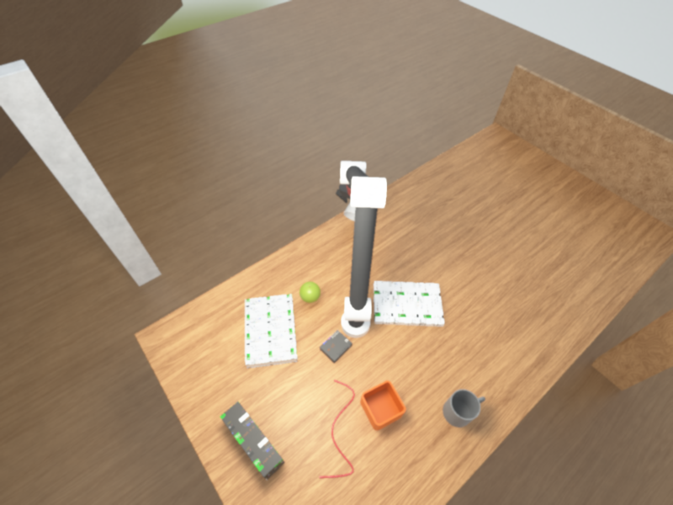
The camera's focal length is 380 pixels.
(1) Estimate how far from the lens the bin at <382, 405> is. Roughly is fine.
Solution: Around 116 centimeters.
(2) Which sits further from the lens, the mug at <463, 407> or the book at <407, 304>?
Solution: the book
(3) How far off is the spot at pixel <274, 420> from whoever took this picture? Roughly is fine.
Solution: Looks like 114 centimeters.
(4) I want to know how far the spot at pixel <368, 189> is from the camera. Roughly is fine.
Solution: 92 centimeters or so.
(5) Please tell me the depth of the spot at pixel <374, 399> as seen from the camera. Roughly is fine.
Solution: I'd estimate 117 centimeters.
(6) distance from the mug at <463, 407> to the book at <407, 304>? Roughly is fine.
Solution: Looks like 37 centimeters.
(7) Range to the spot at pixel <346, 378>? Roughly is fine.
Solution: Roughly 121 centimeters from the viewpoint.
